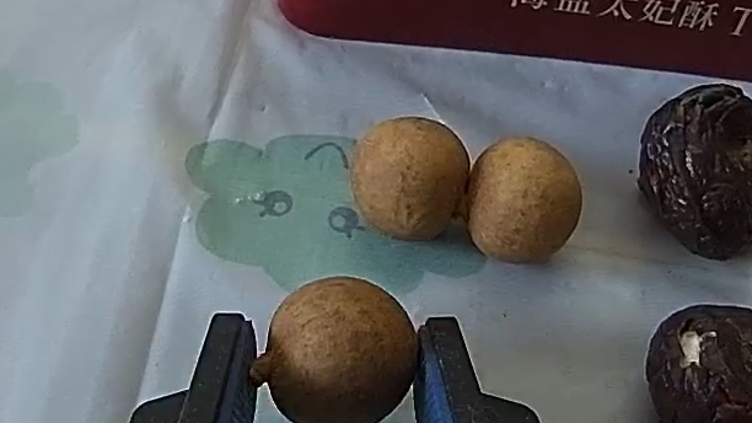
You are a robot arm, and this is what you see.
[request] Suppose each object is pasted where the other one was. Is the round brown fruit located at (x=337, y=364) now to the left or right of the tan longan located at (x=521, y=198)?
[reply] Right.
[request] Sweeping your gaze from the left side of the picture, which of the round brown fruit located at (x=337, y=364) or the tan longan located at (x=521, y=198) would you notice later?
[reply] The tan longan.
